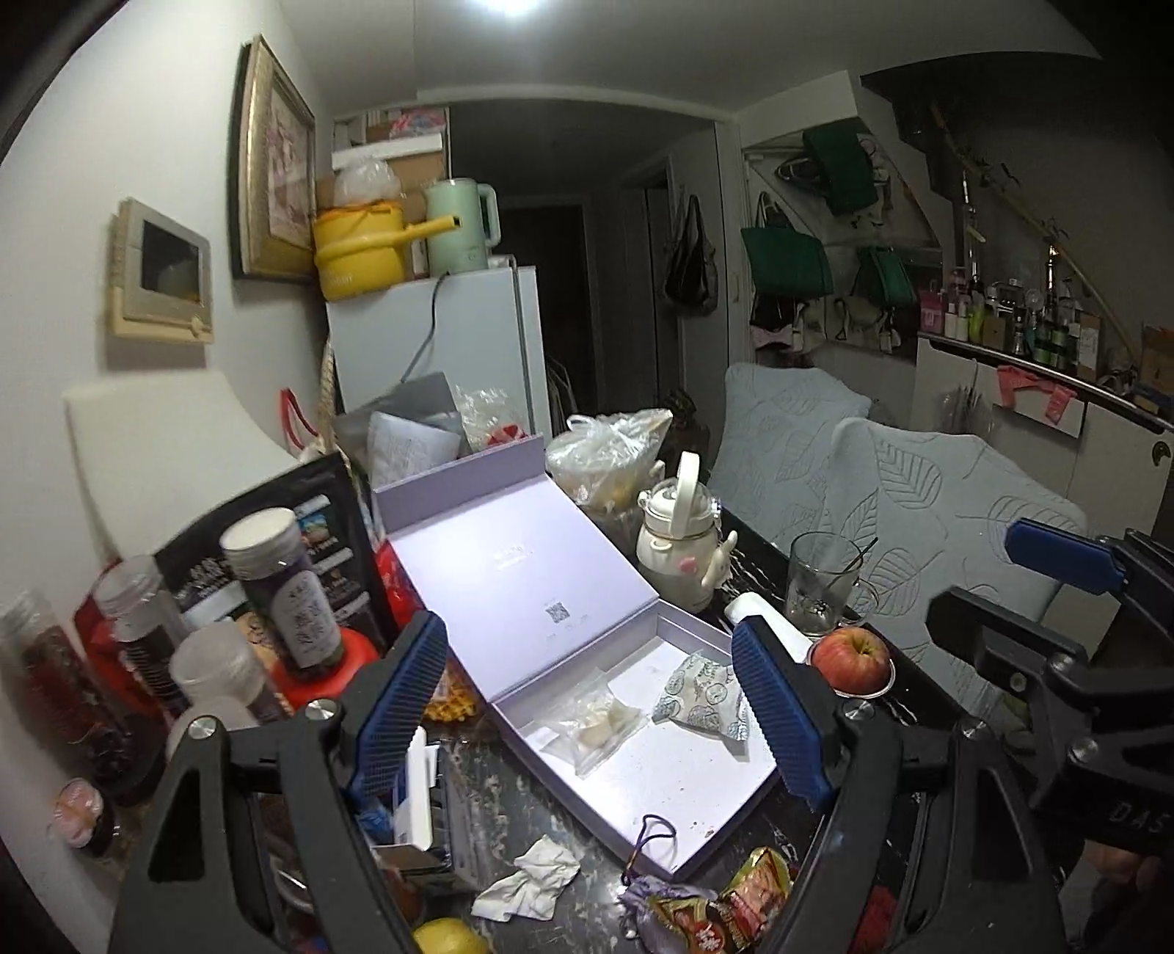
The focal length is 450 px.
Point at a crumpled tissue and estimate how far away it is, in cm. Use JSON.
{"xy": [533, 878], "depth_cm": 24.4}
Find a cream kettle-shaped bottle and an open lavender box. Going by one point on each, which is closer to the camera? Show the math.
Cream kettle-shaped bottle: pixel (679, 544), depth ~ 48.4 cm
Open lavender box: pixel (679, 789), depth ~ 32.4 cm
Depths: 32.4 < 48.4
Closer: open lavender box
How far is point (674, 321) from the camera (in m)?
2.811
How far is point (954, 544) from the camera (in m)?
0.467
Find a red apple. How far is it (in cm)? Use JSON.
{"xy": [852, 654], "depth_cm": 34.1}
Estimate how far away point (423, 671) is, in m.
0.099
